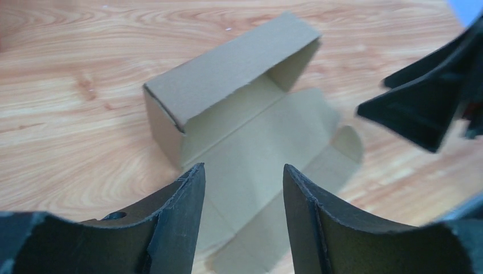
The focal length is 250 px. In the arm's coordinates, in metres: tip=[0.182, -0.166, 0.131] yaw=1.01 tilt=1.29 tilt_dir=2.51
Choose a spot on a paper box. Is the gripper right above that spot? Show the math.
Paper box: at (228, 121)
Where the gripper would land: (211, 198)
Error right in the picture ≈ 0.015 m
Error up in the picture ≈ 0.093 m
Picture right, in the arm's axes = (cos(yaw), sin(yaw)) = (cos(1.01), sin(1.01)) = (0.532, 0.847)
Picture up, in the arm's axes = (-sin(yaw), cos(yaw)) = (-0.847, 0.532)
Move = error right × picture right + error up × picture up = 0.015 × (0.532, 0.847) + 0.093 × (-0.847, 0.532) = (-0.071, 0.062) m
Goal = tip + move = (0.182, -0.166) + (-0.071, 0.062) = (0.111, -0.104) m
Distance to move = √((-0.071)² + 0.062²) = 0.094 m
Lined up (within 0.02 m)? 0.094 ≥ 0.02, so no
